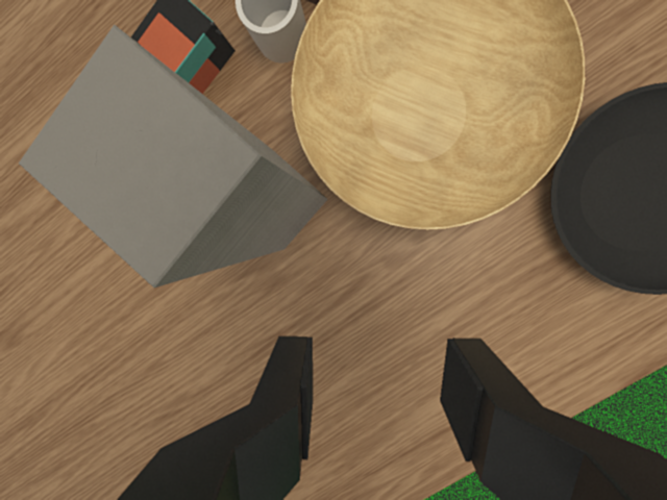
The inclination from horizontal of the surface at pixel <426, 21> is 32 degrees.
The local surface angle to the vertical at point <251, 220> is 0 degrees.
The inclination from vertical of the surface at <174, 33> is 90 degrees.
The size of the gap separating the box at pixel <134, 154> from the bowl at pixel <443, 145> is 0.009 m.
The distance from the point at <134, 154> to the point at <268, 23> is 0.251 m.
